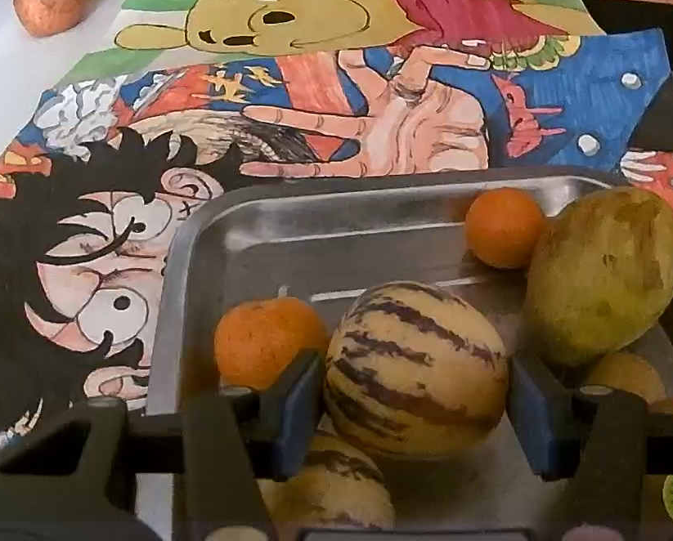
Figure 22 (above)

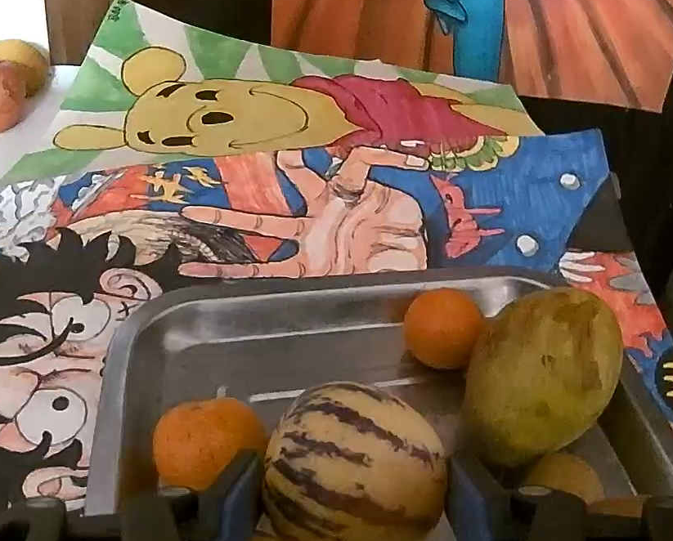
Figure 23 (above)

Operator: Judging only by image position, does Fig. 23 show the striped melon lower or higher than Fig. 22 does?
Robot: Lower
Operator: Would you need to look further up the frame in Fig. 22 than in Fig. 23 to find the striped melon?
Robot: Yes
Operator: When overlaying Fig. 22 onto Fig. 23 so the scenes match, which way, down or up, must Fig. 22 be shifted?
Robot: Down
